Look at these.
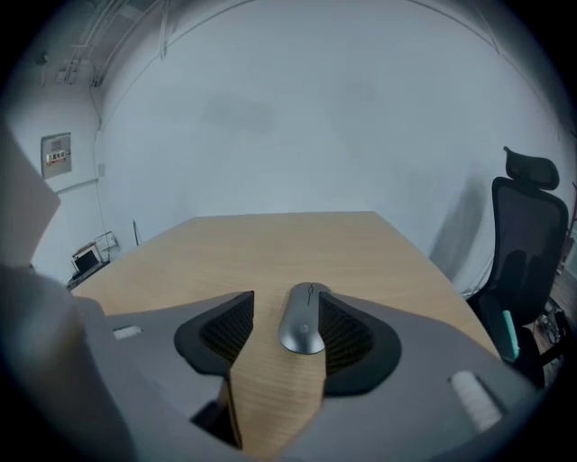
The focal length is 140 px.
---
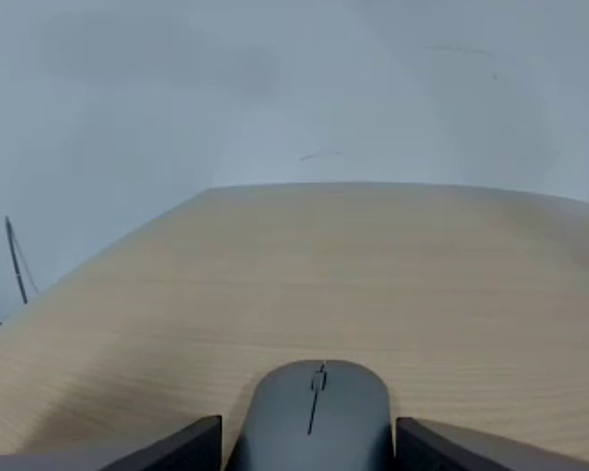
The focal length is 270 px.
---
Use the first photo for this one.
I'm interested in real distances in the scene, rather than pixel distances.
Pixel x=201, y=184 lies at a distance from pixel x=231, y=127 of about 33.0 centimeters.
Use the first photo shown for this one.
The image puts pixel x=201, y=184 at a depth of 64.2 centimeters.
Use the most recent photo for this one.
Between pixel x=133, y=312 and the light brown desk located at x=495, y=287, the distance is 32.1 centimeters.
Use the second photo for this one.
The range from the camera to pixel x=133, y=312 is 21.3 centimeters.
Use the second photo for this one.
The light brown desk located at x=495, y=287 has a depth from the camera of 20.2 centimeters.
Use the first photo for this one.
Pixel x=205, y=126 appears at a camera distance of 51.7 centimeters.
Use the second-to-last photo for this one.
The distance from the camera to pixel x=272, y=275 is 25.2 centimeters.
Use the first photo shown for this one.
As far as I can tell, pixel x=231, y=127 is 50.6 centimeters from the camera.
